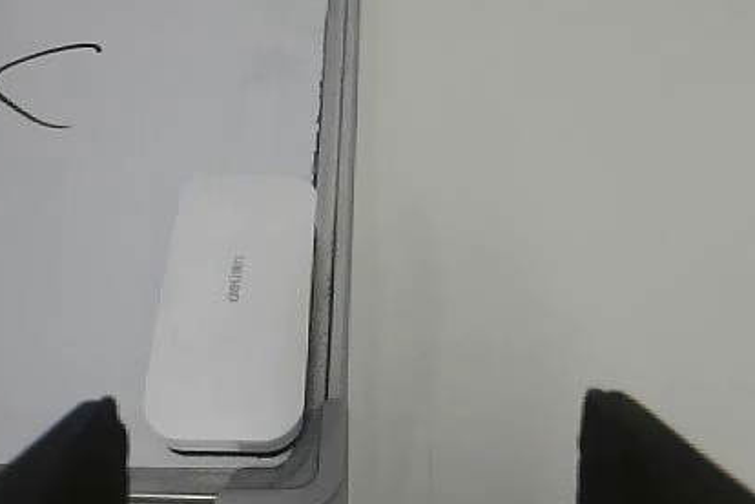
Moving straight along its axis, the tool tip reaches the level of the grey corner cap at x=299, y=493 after 6.6 in.
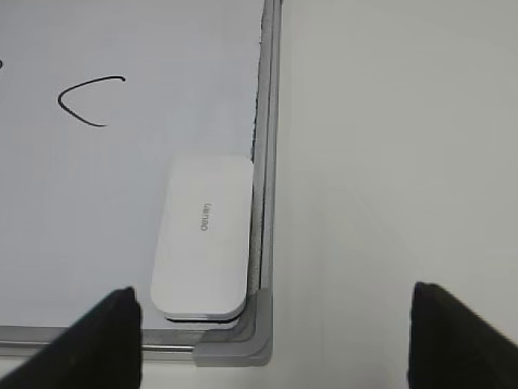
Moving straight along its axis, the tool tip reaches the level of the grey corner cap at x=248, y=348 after 6.5 in.
